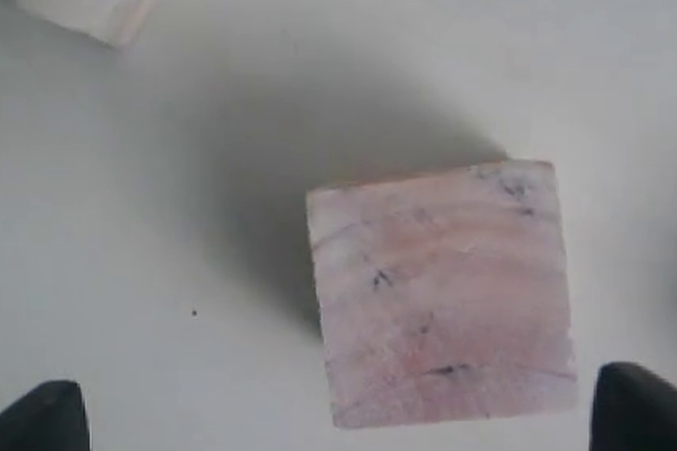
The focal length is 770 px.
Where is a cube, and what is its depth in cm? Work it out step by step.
Location: (443, 267)
Edges: (320, 311), (566, 281)
Size in pixels = √((566 - 320)² + (311 - 281)²) = 248 px
Physical size ≈ 5.7 cm
Depth = focal length × physical size / size in pixels = 770 × 5.7 / 248 = 17.7 cm
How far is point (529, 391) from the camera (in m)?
0.178
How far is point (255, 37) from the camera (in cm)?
25.3
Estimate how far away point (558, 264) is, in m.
0.179
